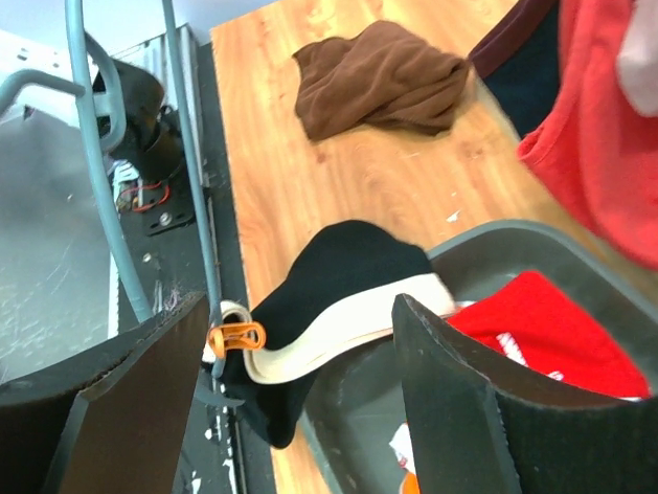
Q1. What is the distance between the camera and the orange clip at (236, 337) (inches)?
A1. 11.1

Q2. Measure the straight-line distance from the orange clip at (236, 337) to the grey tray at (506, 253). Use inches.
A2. 9.5

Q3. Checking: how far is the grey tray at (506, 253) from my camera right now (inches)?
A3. 15.4

